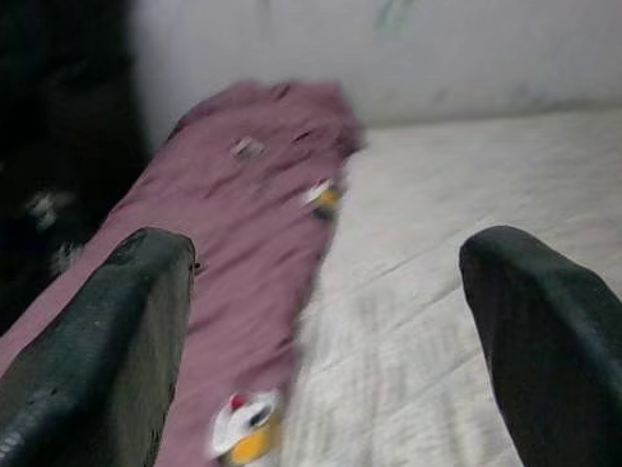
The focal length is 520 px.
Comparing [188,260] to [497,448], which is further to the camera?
[497,448]

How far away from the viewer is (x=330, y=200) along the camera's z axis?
2.909 ft

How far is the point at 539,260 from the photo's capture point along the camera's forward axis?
3.25 inches

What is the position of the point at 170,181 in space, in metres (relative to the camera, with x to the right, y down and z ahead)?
(-0.275, -0.101, 0.995)

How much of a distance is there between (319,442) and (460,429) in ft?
0.42

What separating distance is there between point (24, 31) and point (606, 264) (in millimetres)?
1004

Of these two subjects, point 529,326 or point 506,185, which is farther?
point 506,185

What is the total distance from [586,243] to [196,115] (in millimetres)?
872

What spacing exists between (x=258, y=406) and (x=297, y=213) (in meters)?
0.40

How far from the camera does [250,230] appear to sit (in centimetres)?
81.8

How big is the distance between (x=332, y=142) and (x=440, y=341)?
0.59 meters

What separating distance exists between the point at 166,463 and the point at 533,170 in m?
0.77

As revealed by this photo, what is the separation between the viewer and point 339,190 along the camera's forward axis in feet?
3.10

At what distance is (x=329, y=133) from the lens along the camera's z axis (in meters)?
1.09

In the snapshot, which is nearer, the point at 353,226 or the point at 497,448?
the point at 497,448

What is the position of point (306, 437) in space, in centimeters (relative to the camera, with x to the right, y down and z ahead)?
(-0.5, 19.1, 49.6)

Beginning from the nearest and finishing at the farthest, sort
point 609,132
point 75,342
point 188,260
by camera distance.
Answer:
point 75,342
point 188,260
point 609,132

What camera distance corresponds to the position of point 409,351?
1.892ft

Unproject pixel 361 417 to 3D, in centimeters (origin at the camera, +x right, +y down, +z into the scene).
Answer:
(4.8, 17.7, 50.8)

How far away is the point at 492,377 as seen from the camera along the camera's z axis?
9.5cm

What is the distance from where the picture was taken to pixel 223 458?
0.46 m

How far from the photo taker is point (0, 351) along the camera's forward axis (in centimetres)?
65.9

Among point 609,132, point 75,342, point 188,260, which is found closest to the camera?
point 75,342
